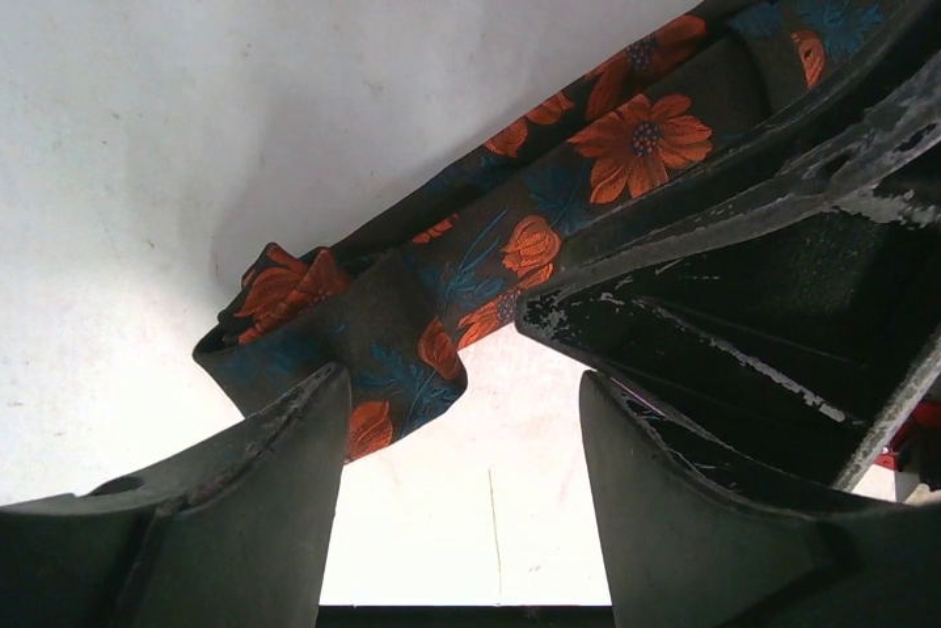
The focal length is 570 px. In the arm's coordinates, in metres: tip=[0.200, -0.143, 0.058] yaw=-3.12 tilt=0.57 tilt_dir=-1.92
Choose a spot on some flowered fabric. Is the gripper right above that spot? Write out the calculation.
Flowered fabric: pixel (374, 304)
Spot straight below the gripper: (454, 371)
Offset right in the picture ≈ -0.021 m
Offset up in the picture ≈ 0.020 m
Picture right, in the arm's axes = (cos(yaw), sin(yaw)) = (cos(-3.12), sin(-3.12)) = (-1.000, -0.022)
Picture up, in the arm's axes = (-sin(yaw), cos(yaw)) = (0.022, -1.000)
Move = offset right × picture right + offset up × picture up = -0.021 × (-1.000, -0.022) + 0.020 × (0.022, -1.000) = (0.021, -0.020) m
Goal = tip + move = (0.200, -0.143) + (0.021, -0.020) = (0.221, -0.163) m
Distance to move = √(0.021² + (-0.020)²) = 0.029 m
Lined up (within 0.02 m)? 0.029 ≥ 0.02, so no
